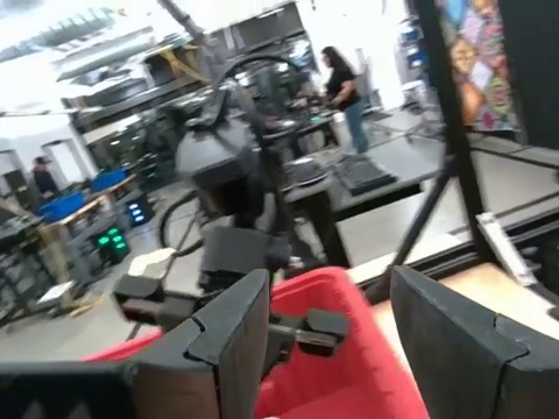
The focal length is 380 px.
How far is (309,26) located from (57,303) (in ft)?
15.801

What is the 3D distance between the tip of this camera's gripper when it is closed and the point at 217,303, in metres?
0.040

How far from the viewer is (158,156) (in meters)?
5.870

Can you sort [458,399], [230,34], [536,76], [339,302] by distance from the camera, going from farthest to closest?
1. [230,34]
2. [536,76]
3. [339,302]
4. [458,399]

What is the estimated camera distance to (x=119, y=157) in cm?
575.0

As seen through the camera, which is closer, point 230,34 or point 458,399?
point 458,399

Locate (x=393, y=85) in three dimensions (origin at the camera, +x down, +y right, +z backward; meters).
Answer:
(-1.931, 1.771, -5.816)

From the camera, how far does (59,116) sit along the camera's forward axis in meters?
5.452

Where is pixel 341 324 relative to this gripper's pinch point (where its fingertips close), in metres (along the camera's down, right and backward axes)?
(0.071, 0.036, -0.188)

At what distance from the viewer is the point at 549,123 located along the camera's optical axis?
3079 millimetres

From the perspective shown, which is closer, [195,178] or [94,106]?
[195,178]

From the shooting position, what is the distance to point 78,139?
5546 mm

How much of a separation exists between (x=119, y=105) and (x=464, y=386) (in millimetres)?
6235

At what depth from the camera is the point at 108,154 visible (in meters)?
5.710

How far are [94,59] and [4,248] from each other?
9.041 ft

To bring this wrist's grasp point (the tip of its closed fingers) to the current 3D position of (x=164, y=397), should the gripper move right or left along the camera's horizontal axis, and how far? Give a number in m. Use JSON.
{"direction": "left", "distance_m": 0.027}

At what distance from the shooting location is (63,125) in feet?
17.929

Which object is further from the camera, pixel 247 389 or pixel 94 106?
pixel 94 106

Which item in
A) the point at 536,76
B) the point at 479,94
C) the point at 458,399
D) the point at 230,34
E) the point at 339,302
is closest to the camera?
the point at 458,399

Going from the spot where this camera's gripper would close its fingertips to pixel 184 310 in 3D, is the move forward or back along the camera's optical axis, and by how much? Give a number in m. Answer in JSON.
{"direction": "forward", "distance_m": 0.185}

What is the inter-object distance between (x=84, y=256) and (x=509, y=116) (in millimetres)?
5026

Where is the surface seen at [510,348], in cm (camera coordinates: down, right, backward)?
(2.2, 3.7, -5.9)

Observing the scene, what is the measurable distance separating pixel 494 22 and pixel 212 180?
395.1 cm

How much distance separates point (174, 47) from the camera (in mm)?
5459

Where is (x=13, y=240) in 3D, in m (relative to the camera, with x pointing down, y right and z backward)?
(0.317, -2.719, -3.905)

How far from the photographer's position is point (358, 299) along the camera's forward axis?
1.460ft
